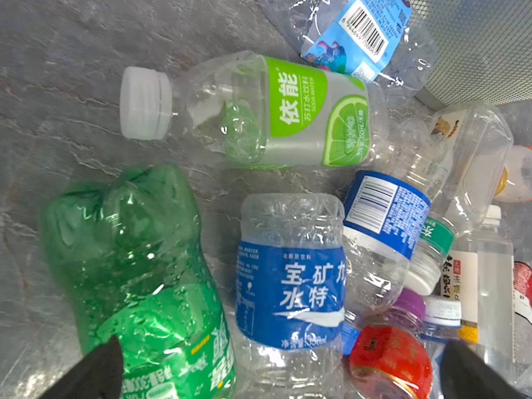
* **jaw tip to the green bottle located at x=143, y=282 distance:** 7cm
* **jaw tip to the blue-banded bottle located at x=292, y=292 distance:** 8cm
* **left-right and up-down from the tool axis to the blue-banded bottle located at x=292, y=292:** 1cm right; 4cm down
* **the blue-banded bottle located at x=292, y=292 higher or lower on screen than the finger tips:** higher
